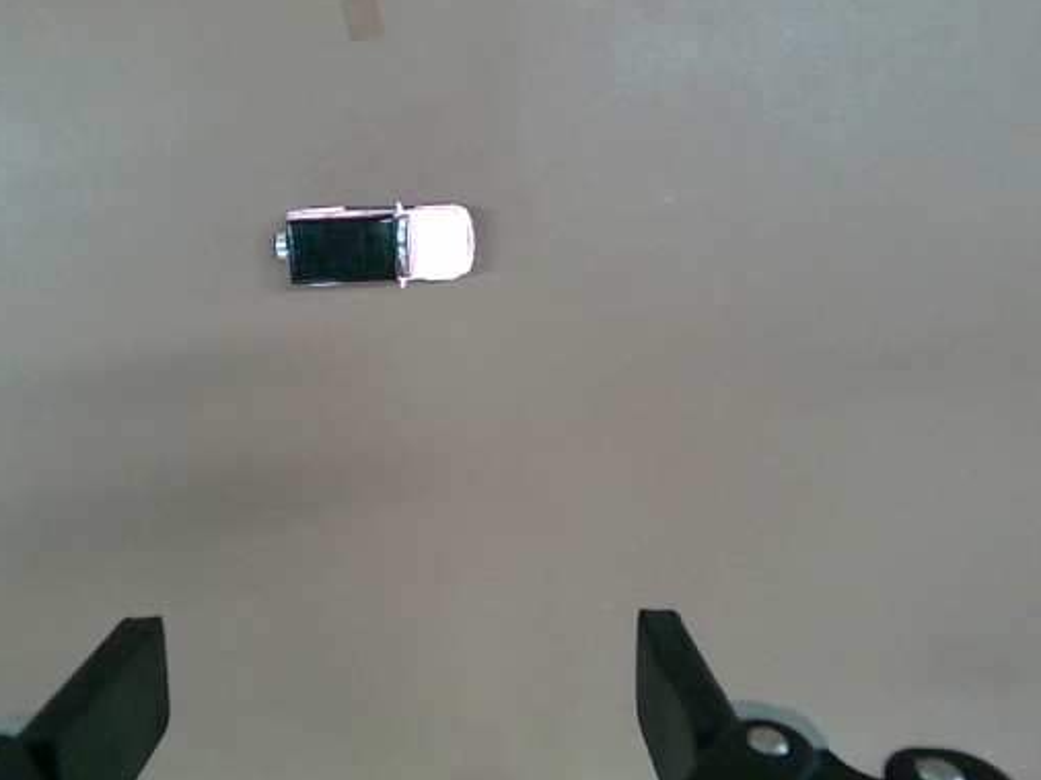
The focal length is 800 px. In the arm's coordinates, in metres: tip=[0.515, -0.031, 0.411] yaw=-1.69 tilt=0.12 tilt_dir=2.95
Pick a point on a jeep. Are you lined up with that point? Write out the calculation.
Jeep: at (377, 245)
Spot straight below the gripper: (447, 297)
Error right in the image ≈ -0.045 m
Error up in the image ≈ 0.041 m
Image right, in the arm's axes = (cos(yaw), sin(yaw)) = (cos(-1.69), sin(-1.69)) = (-0.119, -0.993)
Image up, in the arm's axes = (-sin(yaw), cos(yaw)) = (0.993, -0.119)
Move = error right × image right + error up × image up = -0.045 × (-0.119, -0.993) + 0.041 × (0.993, -0.119) = (0.046, 0.040) m
Goal = tip + move = (0.515, -0.031) + (0.046, 0.040) = (0.561, 0.009) m
Distance to move = √(0.046² + 0.040²) = 0.061 m
Lined up (within 0.02 m)? 0.061 ≥ 0.02, so no
